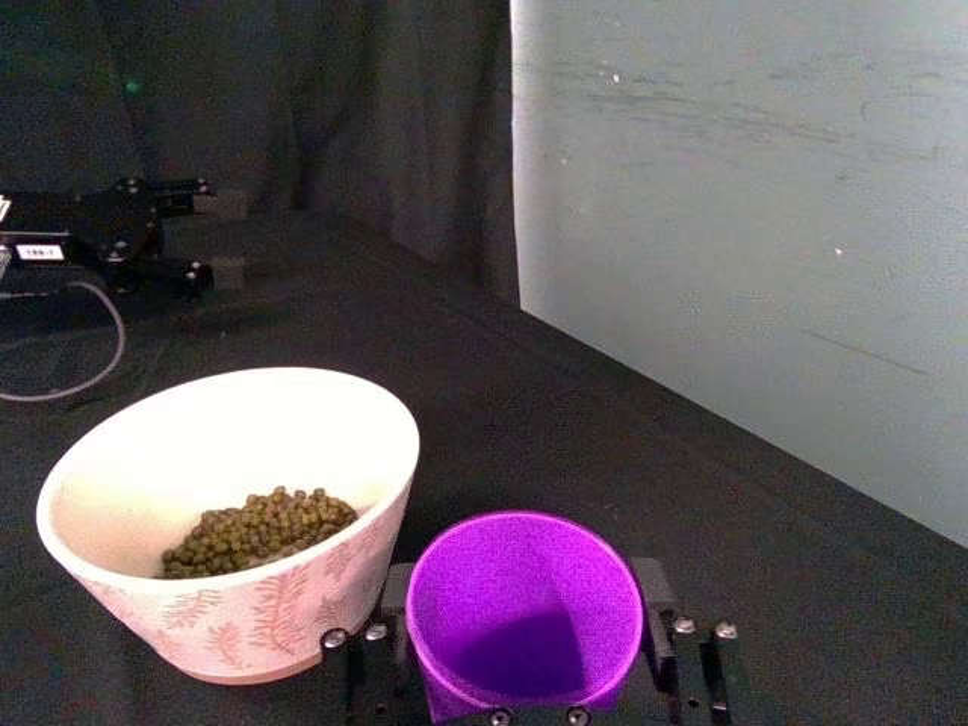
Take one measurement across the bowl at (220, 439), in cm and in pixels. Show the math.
Physical size ≈ 12.8 cm
Edge pixels: (130, 626), (365, 380)
Size in pixels = √((365 - 130)² + (626 - 380)²) = 340 px
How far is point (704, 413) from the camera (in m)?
0.386
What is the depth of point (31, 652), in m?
0.234
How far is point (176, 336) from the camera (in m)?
0.482
